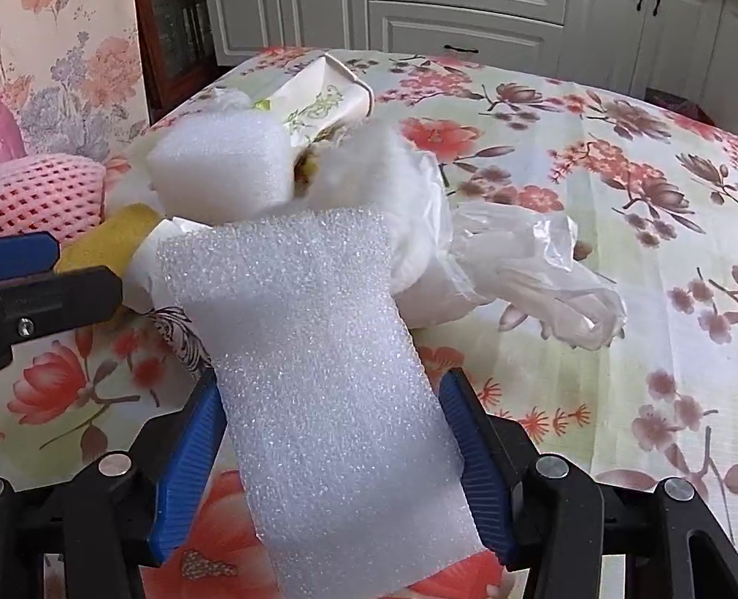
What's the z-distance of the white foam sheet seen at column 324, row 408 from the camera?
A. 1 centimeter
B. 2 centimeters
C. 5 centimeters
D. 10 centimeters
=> D. 10 centimeters
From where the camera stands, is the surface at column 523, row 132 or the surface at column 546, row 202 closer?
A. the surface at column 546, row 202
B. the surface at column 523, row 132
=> A. the surface at column 546, row 202
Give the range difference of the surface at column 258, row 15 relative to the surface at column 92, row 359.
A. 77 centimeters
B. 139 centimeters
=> B. 139 centimeters
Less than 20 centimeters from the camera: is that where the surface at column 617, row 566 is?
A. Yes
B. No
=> A. Yes
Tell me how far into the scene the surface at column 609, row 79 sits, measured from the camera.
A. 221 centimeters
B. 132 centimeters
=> B. 132 centimeters
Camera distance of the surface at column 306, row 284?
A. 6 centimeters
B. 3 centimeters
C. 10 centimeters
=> C. 10 centimeters
